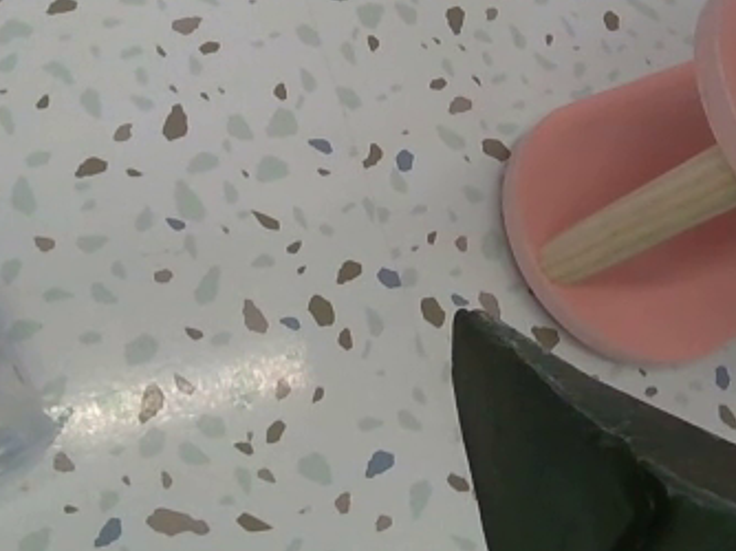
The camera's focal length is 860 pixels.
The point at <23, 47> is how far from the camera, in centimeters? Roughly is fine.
The camera is 47 centimeters from the point at <23, 47>.
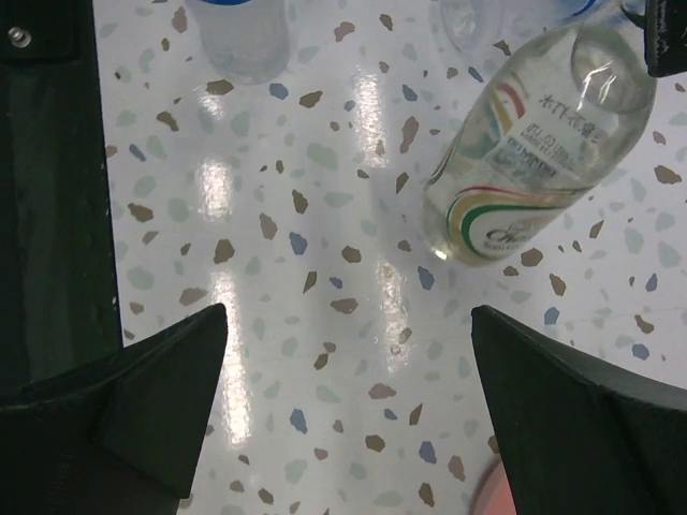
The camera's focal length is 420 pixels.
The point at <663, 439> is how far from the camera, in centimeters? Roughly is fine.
The camera is 6 centimeters from the point at <663, 439>.
